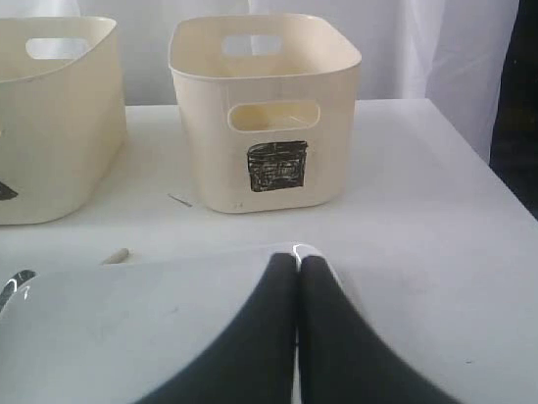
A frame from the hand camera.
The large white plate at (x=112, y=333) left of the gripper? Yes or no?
yes

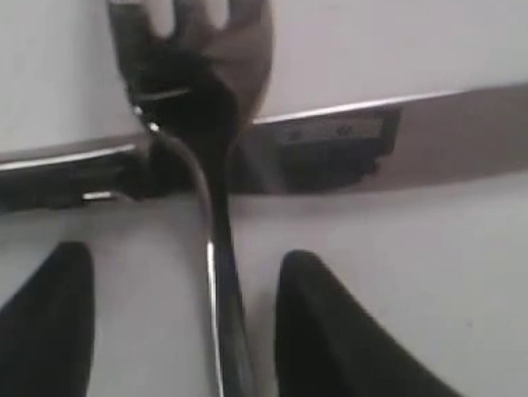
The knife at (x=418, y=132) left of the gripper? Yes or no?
no

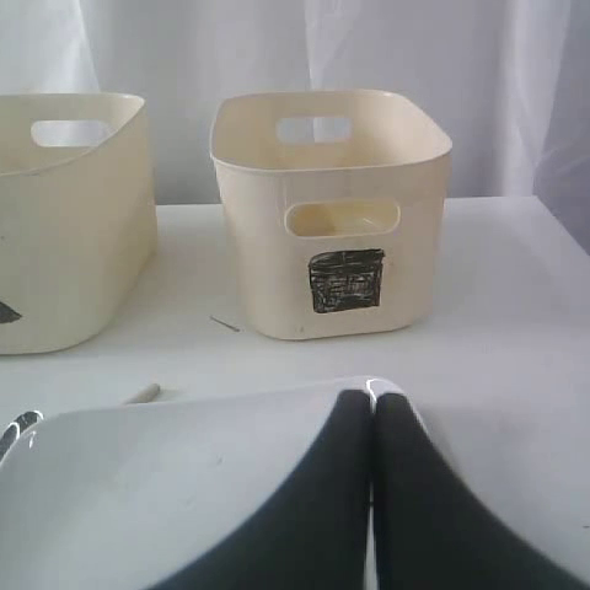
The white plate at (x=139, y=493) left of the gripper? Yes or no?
yes

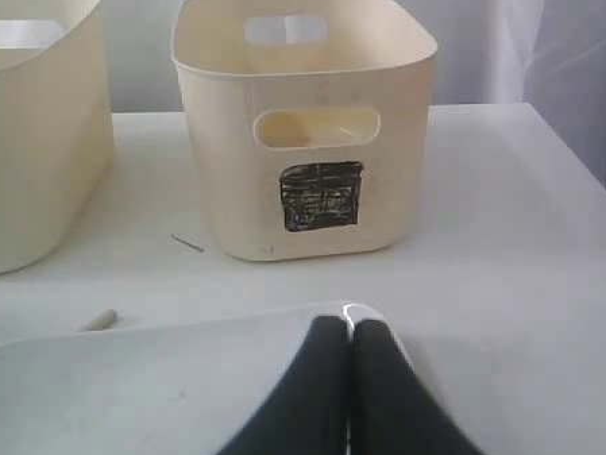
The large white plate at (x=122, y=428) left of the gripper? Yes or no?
yes

